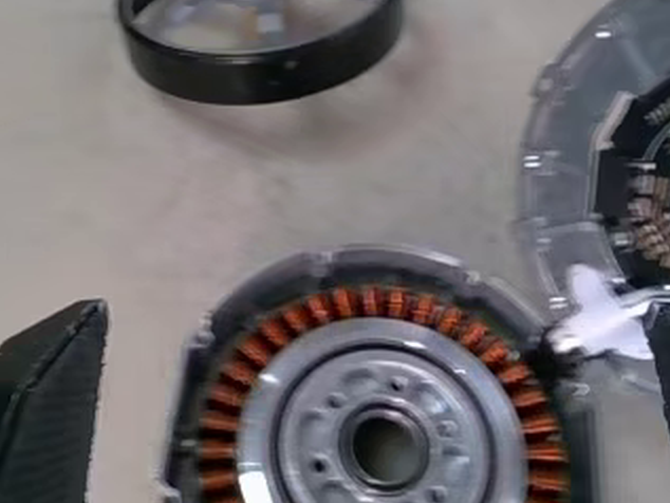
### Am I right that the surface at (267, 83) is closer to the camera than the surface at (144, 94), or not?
Yes

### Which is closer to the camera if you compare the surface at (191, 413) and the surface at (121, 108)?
It looks like the surface at (191, 413) is nearer.

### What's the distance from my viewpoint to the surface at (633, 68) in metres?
About 0.164 metres from the camera.

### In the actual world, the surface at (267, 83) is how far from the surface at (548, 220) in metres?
About 0.082 metres apart.

